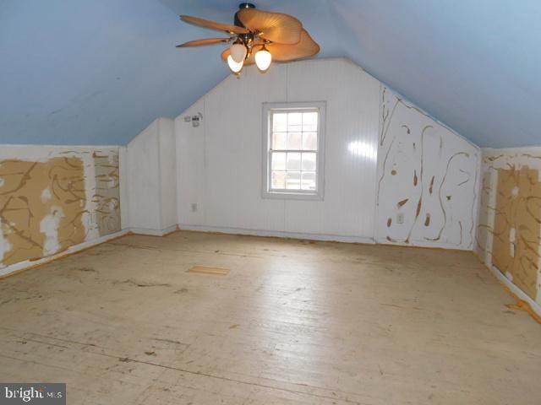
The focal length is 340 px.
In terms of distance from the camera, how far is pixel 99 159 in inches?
184

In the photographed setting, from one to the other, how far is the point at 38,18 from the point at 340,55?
3.39 m

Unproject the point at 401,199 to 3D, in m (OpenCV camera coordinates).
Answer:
(1.77, -0.04, 4.66)

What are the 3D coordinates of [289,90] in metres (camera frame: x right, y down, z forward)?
(0.27, -1.59, 4.90)

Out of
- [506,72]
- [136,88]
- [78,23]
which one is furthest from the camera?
[136,88]

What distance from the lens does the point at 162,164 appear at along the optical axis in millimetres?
5156

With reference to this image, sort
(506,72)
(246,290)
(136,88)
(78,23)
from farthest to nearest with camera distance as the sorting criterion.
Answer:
(136,88), (246,290), (78,23), (506,72)

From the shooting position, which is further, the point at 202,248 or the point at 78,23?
the point at 202,248

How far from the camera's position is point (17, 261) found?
11.7 ft

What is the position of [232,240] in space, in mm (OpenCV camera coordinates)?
(-543, 555, 4977)

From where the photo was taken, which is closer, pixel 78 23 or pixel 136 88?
pixel 78 23

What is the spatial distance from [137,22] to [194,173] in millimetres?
2709

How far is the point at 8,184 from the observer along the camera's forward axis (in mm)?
3447

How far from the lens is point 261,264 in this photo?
395 centimetres

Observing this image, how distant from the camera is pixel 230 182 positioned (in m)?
5.28

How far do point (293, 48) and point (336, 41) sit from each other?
150cm

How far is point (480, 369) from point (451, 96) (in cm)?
222

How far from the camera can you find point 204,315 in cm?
271

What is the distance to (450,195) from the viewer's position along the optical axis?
4496 millimetres

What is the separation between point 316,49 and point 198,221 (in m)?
3.50

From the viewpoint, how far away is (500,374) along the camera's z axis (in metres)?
2.02

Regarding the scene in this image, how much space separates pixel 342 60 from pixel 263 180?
6.50 ft

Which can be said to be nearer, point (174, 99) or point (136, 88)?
point (136, 88)
